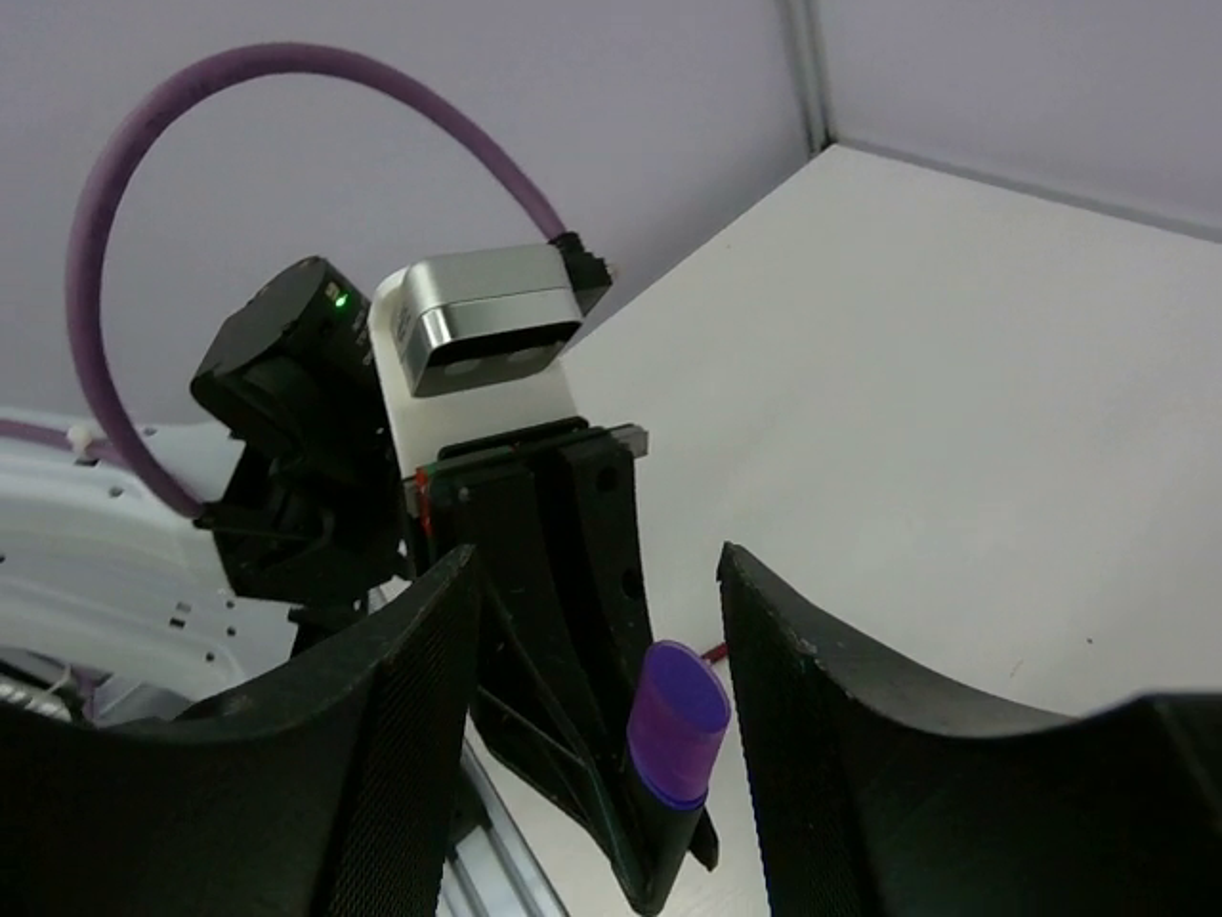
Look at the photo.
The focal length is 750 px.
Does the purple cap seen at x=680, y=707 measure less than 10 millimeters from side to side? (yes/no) No
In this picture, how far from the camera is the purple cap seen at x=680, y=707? Roughly 6.7 inches
